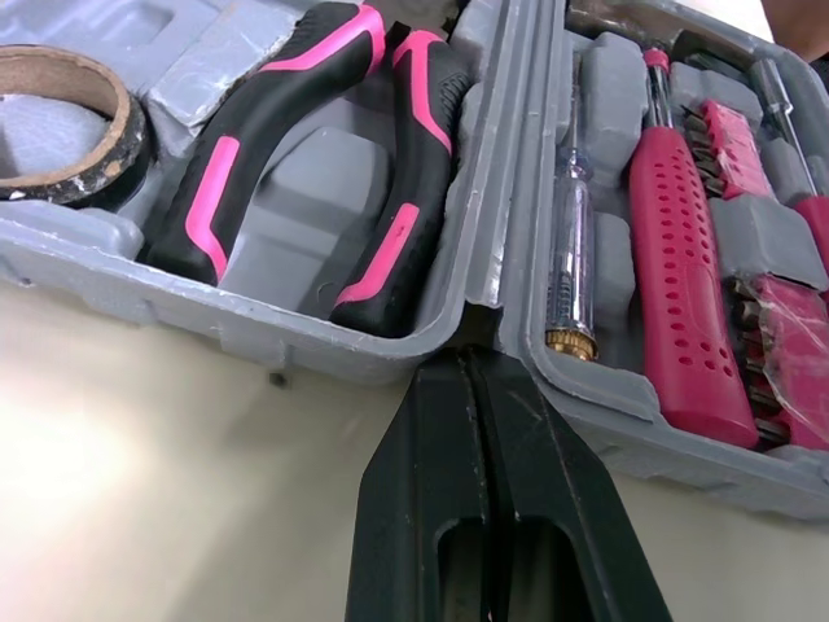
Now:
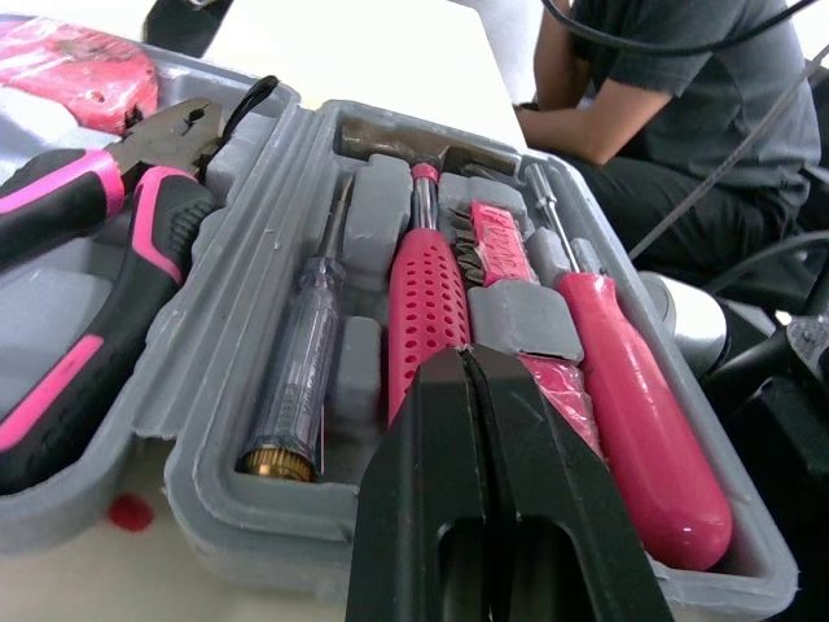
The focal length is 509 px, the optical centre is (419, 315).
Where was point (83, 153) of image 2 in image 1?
[357, 9]
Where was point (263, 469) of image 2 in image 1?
[558, 347]
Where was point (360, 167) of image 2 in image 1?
[593, 47]
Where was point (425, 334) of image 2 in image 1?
[683, 243]
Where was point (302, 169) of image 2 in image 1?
[544, 44]
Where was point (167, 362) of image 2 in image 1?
[476, 237]
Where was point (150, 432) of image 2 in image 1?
[478, 300]
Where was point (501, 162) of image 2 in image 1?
[739, 55]
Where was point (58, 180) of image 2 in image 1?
[342, 38]
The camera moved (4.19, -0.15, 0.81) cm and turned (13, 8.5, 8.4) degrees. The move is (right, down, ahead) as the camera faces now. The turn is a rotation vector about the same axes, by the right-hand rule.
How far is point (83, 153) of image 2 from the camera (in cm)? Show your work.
In image 1: (357, 9)
Lens distortion: small
Corrected for the turn = (357, 9) rotated by (-13, -8.5, -8.4) degrees = (255, 158)
Shift in x = 255 − 83 = 172 px
Pixels from centre = 255 − 419 = -164 px
Depth = (focal length × move right − pixels from centre × move ahead) ÷ shift = (509 × 4.19 − (-164) × 0.81) ÷ 172 = (2132.71 − (-132.84)) ÷ 172 = 2265.55 ÷ 172 = 13.2 cm
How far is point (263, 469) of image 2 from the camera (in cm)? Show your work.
In image 1: (558, 347)
Lens distortion: small
Corrected for the turn = (558, 347) rotated by (-13, -8.5, -8.4) degrees = (495, 448)
Shift in x = 495 − 263 = 232 px
Pixels from centre = 495 − 419 = 76 px
Depth = (focal length × move right − pixels from centre × move ahead) ÷ shift = (509 × 4.19 − 76 × 0.81) ÷ 232 = (2132.71 − 61.56) ÷ 232 = 2071.15 ÷ 232 = 8.9 cm
